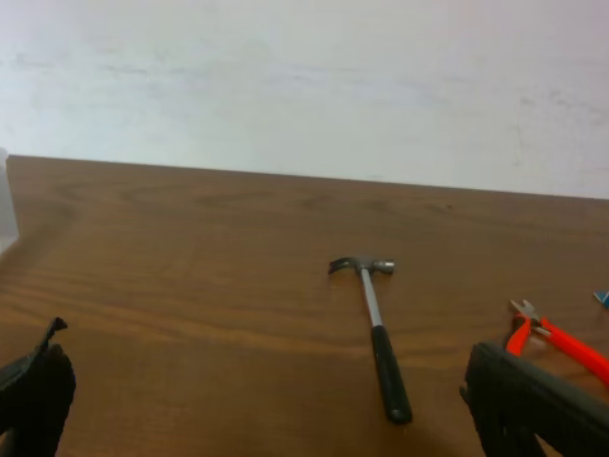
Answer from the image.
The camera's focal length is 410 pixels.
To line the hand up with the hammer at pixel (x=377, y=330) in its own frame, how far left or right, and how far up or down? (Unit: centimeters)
Move the gripper 9.1 cm to the right and 14.6 cm down.
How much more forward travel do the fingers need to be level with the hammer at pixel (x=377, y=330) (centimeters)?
20.0 cm or so.
